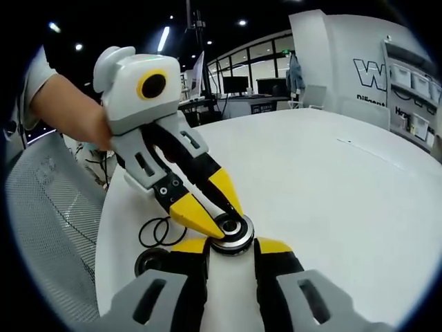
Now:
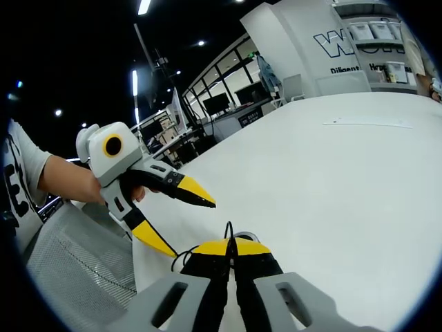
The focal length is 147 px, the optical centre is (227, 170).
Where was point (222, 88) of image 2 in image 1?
[246, 71]
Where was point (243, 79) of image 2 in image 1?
[269, 70]
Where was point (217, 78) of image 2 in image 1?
[244, 61]
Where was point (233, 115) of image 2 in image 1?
[247, 100]
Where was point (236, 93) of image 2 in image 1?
[258, 81]
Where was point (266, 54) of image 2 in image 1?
[301, 57]
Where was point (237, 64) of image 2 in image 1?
[268, 55]
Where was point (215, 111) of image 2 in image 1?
[231, 91]
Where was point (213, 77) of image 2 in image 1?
[241, 59]
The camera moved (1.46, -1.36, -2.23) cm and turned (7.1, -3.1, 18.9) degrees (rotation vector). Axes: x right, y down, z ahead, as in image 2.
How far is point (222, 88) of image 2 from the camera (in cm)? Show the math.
Same point in image 1: (246, 71)
Lens distortion: too large to triangulate
Depth by eye ≈ 389.3 cm
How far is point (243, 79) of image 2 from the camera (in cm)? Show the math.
Same point in image 1: (269, 70)
Lens distortion: too large to triangulate
Depth by eye ≈ 329.7 cm
